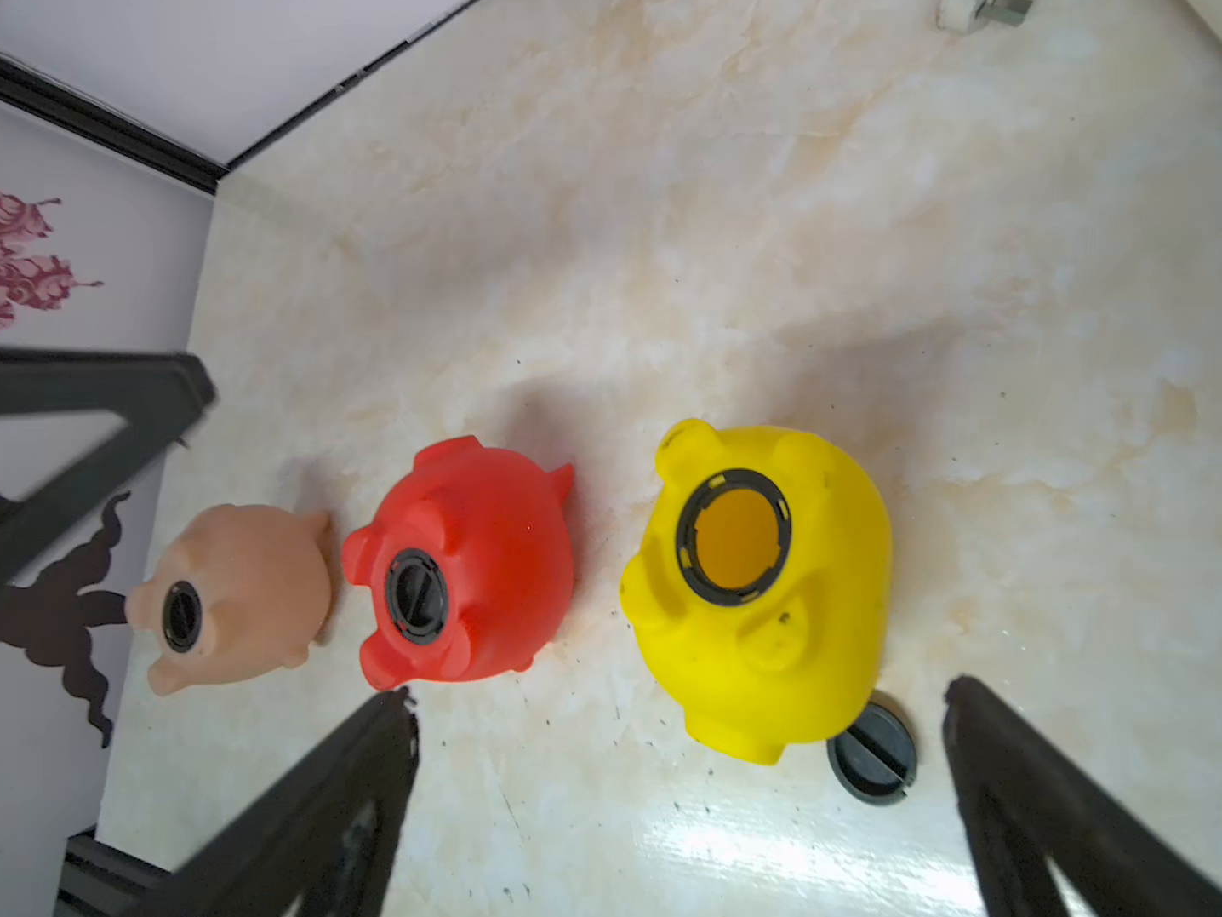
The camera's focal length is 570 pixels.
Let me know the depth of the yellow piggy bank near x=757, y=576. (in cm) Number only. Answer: 20.7
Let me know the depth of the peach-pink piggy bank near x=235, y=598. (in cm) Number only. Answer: 38.3
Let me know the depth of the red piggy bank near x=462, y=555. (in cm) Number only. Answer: 26.7
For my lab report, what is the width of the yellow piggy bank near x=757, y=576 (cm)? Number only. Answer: 9.7
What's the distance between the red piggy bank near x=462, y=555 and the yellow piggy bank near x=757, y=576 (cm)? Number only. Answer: 14.3
